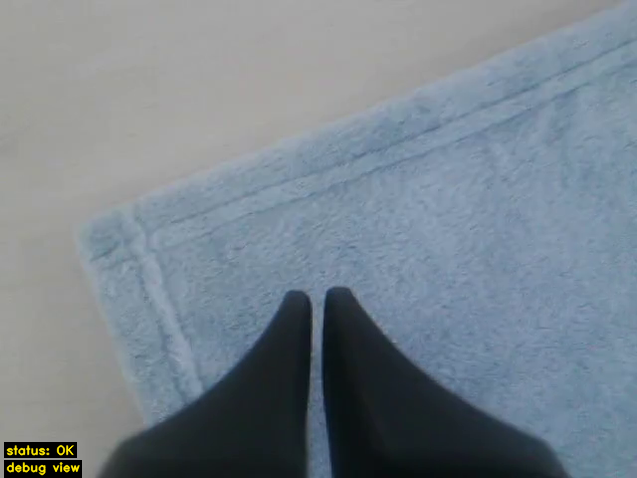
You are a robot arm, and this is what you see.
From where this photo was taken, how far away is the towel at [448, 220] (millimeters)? 172 mm
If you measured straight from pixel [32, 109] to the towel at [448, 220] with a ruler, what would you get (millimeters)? 164 mm
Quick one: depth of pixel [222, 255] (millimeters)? 173 mm
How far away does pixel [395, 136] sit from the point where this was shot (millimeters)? 180 mm
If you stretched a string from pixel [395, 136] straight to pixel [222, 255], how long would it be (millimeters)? 76 mm
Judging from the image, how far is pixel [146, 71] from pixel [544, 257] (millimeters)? 163 mm
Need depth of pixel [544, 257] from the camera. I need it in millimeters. 167 mm
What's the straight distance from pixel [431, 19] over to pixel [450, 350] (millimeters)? 126 mm
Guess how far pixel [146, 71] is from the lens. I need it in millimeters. 194 mm
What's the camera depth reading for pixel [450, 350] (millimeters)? 161 mm
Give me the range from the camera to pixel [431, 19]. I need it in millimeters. 194 mm
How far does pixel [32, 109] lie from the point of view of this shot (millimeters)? 193 mm
